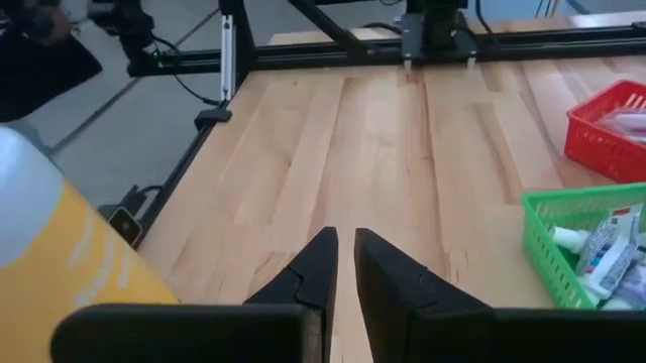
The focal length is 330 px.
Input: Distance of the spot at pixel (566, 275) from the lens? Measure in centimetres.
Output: Roughly 23.7 cm.
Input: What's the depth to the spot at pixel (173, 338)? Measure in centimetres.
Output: Roughly 3.6 cm.
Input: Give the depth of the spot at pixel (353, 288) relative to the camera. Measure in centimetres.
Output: Roughly 6.5 cm.
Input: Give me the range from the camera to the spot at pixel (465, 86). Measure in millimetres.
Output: Roughly 523 mm.
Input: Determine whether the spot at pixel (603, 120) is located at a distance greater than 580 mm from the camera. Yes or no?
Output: No.
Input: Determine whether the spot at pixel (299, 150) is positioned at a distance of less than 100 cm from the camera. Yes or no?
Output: Yes.
